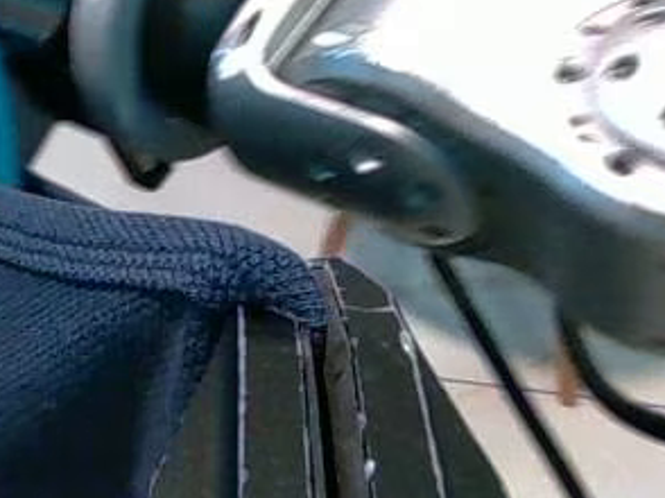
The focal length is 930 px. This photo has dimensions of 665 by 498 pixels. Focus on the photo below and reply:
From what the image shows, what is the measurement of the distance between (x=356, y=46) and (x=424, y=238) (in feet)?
0.140

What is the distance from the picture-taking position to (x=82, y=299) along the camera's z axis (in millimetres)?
114

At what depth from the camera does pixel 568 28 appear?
166 mm

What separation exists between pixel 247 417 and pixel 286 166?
112mm

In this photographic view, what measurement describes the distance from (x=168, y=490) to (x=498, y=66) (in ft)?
0.368

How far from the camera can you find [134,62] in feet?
0.643

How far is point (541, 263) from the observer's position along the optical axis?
0.570ft

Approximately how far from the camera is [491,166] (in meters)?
0.163

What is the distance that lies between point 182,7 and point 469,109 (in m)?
0.069

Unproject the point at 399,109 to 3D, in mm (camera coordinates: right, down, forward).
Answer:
(12, -26, 166)

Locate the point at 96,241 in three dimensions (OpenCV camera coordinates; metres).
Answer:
(-0.029, -0.001, 0.110)

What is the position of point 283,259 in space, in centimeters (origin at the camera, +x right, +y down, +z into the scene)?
(-0.5, 0.1, 9.2)

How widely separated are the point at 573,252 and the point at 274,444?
101 mm

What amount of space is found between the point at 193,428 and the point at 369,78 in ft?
0.331

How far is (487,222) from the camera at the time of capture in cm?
17.6

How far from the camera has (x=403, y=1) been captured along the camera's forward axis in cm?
17.1

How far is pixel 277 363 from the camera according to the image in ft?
0.270

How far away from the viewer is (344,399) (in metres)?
0.081
